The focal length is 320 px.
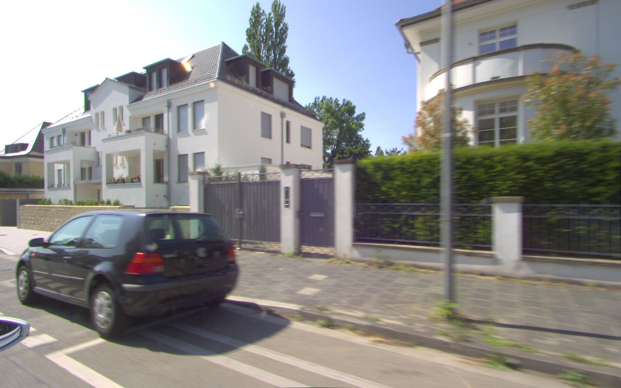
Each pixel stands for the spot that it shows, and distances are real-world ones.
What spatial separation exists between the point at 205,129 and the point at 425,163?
594 inches

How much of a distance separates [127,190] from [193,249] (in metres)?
19.3

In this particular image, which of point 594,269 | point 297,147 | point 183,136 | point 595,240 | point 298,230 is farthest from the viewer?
point 297,147

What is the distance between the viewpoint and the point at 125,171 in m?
23.1

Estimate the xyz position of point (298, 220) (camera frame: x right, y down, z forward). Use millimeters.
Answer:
(-323, 518, 8206)

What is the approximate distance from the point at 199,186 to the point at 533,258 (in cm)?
877

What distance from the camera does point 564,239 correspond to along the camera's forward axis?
5505mm

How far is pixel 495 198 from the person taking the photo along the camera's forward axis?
612cm

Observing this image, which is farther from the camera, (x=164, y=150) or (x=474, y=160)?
(x=164, y=150)

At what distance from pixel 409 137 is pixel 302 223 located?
424 cm

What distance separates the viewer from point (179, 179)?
20093 millimetres

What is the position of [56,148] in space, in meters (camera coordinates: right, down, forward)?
(-20.52, -3.99, 25.62)

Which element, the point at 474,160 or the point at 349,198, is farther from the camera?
the point at 349,198

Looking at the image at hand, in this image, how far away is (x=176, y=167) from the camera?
2004cm

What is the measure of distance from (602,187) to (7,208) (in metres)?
27.9

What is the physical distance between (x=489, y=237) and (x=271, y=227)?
204 inches

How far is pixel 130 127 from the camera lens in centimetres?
2280

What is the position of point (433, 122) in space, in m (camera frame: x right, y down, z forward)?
(3.39, -2.05, 8.77)

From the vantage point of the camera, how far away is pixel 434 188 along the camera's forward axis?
6.59 metres

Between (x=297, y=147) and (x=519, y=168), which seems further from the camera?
(x=297, y=147)

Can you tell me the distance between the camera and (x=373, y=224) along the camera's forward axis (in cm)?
720

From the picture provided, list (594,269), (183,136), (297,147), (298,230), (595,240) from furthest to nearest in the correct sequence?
(297,147) > (183,136) > (298,230) > (595,240) > (594,269)

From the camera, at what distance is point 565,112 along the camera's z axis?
7.29 m
